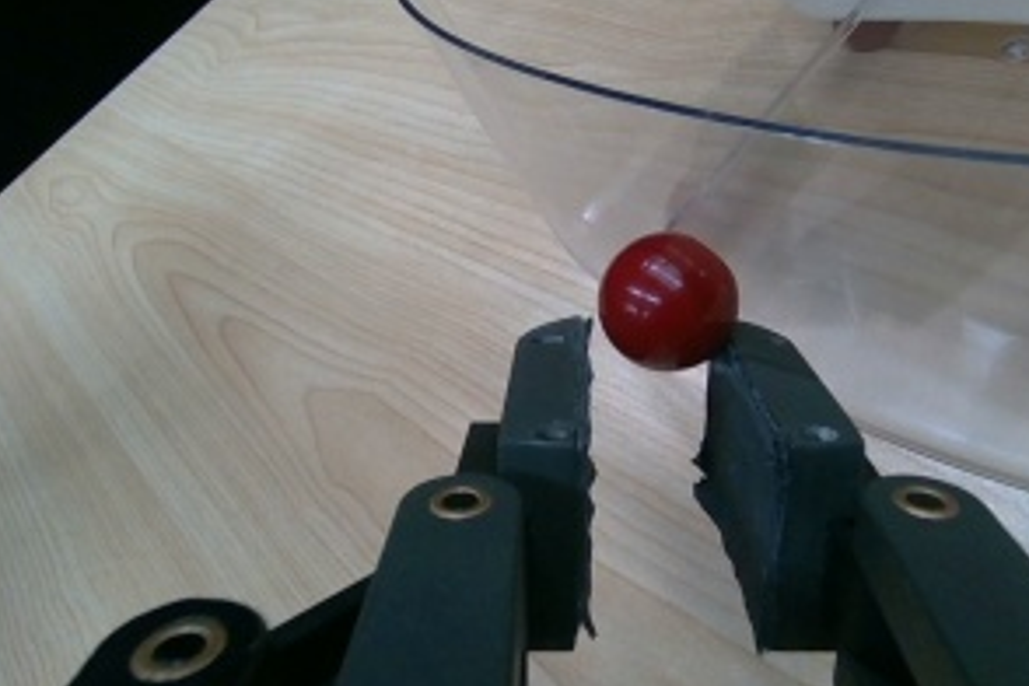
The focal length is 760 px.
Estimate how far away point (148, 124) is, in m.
0.368
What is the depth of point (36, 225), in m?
0.356
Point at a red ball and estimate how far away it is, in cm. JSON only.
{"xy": [666, 292], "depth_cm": 9.2}
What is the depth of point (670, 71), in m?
0.217
